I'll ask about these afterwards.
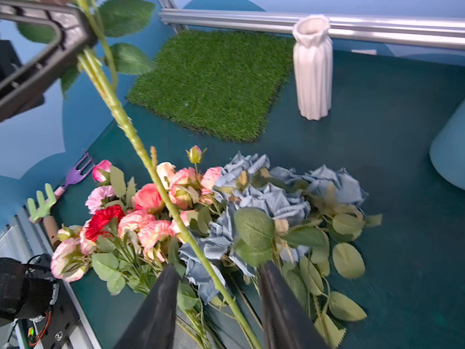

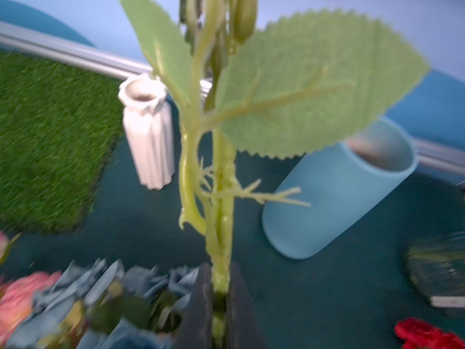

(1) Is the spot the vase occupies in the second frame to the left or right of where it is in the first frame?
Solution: left
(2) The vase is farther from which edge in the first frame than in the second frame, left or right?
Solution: left
